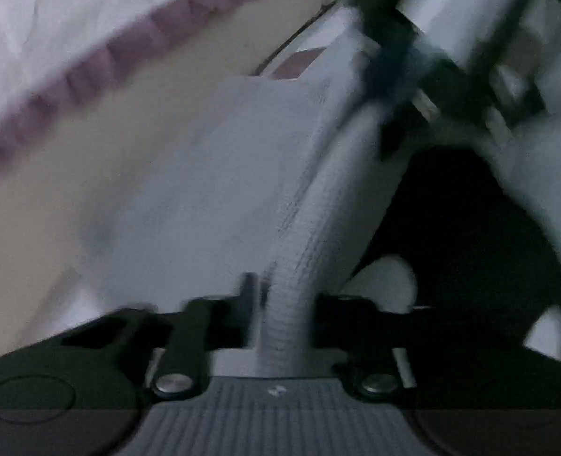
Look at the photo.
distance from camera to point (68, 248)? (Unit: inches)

14.5 inches

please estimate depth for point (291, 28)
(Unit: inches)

19.1 inches

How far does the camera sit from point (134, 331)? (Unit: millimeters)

82 millimeters

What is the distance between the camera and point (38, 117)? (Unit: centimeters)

30.1 centimeters

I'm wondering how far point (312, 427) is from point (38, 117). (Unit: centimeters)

39.5 centimeters

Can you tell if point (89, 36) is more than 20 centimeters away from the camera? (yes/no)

yes

